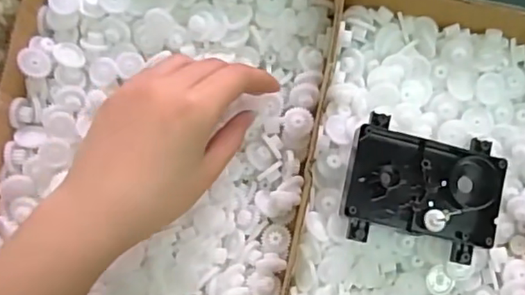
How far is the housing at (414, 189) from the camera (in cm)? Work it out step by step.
Endpoints: (347, 172), (500, 206)
Physical size: about 10.2 cm
Size in the image = sqrt((500 - 347)^2 + (206 - 172)^2) = 157 px
Focal length: about 550 px
Depth = focal length * physical size / size in the image = 550 * 10.2 / 157 = 35.7 cm
